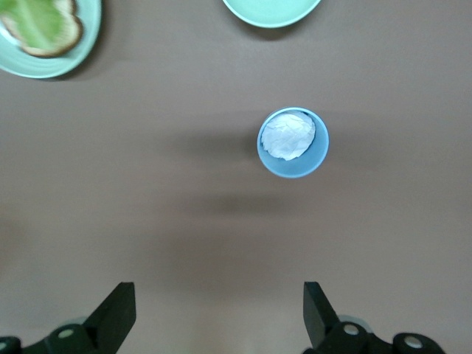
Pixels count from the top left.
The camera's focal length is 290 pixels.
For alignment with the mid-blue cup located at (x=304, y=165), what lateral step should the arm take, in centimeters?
9.3 centimeters right.
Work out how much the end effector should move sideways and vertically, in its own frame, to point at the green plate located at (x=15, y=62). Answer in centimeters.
29.8 centimeters left / 20.4 centimeters up.
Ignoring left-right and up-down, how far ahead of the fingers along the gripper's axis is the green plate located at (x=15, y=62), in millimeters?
Roughly 246 millimeters.
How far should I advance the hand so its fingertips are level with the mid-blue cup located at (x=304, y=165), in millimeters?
Roughly 201 millimeters.
